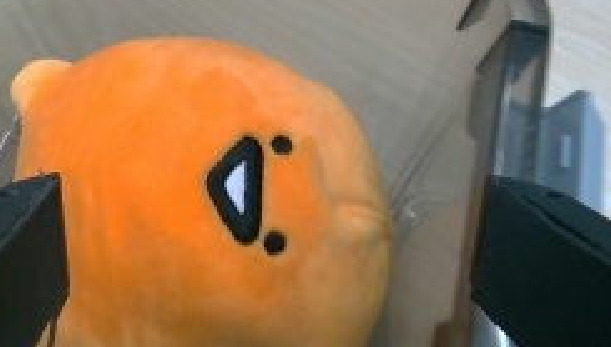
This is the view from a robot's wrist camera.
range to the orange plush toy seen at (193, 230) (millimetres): 135
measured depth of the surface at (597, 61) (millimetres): 311
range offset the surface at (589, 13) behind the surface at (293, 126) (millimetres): 176
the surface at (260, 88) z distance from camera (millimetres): 153
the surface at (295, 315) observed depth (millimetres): 139
